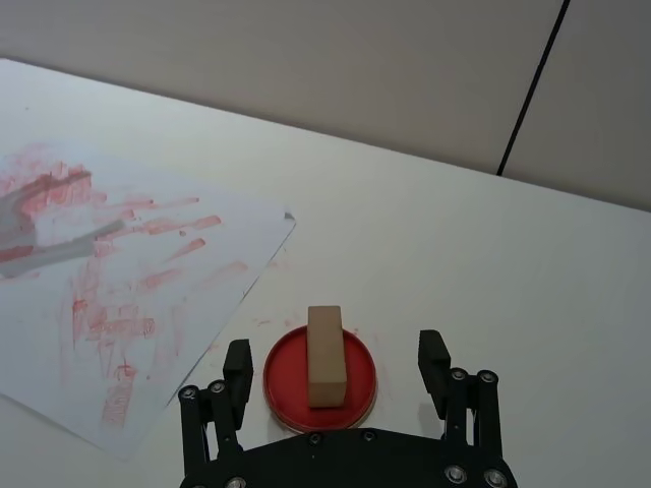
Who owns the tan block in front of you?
I can't tell who owns the tan block from this photo.
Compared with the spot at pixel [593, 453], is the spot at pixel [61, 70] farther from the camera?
Yes
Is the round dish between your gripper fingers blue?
No, it's red.
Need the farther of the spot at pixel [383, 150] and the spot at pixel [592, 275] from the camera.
The spot at pixel [383, 150]
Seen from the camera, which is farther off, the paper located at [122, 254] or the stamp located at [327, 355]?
The paper
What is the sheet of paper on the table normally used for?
Paper is normally used for writing, drawing or printing on.
